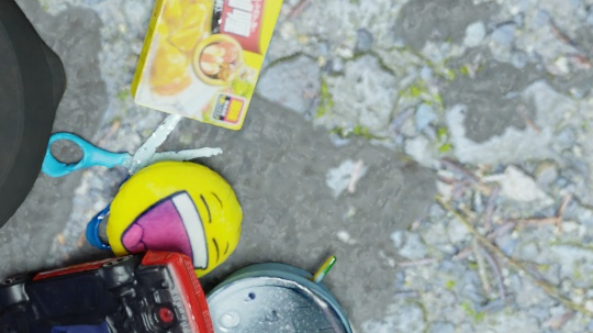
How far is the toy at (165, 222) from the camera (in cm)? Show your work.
Opposite edges: (88, 228), (241, 227)
True span ~ 10.4 cm
Span in pixels = sqrt((241 - 88)**2 + (228 - 227)**2) = 153 px
Focal length ~ 1010 px
Depth = focal length * true span / span in pixels = 1010 * 10.4 / 153 = 68.7 cm
